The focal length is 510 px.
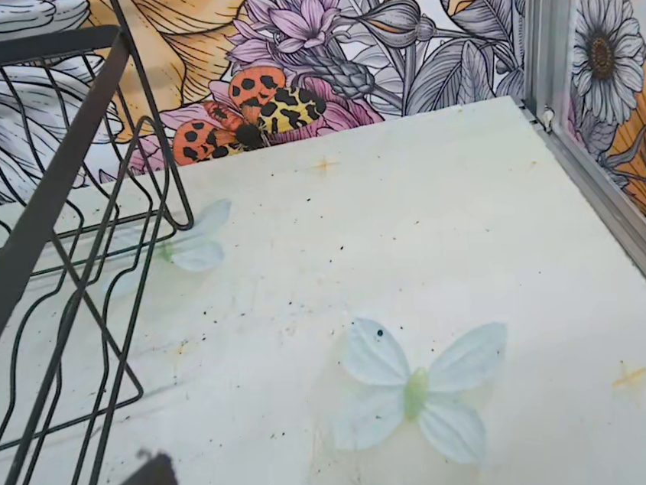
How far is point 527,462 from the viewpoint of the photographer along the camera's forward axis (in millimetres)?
258

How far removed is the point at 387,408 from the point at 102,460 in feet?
0.522

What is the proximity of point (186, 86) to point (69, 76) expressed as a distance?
92 millimetres

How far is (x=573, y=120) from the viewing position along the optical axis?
49.4 centimetres

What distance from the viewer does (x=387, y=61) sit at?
1.640 feet

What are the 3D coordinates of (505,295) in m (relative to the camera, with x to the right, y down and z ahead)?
(0.123, 0.034, 0.331)

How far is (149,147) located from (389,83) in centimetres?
24.0

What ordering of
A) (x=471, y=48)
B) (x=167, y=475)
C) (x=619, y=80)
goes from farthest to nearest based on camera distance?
(x=471, y=48)
(x=619, y=80)
(x=167, y=475)

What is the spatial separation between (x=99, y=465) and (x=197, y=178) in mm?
251

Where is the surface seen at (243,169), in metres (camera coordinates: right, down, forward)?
(-0.069, -0.065, 0.506)

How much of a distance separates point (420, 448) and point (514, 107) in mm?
335

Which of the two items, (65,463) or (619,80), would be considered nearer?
(65,463)

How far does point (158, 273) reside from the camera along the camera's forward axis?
16.94 inches

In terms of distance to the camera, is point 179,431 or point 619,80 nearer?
point 179,431

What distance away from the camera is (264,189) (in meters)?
0.478

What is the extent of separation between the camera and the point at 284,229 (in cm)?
43.3

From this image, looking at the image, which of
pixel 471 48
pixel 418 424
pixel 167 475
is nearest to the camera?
pixel 167 475

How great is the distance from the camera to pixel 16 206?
546 mm

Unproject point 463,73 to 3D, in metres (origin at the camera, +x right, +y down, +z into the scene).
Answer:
(0.149, -0.166, 0.514)

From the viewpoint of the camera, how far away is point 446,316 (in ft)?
1.090

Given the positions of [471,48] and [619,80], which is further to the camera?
[471,48]

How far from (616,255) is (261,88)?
0.350 metres

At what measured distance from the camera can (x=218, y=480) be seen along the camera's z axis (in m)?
0.301
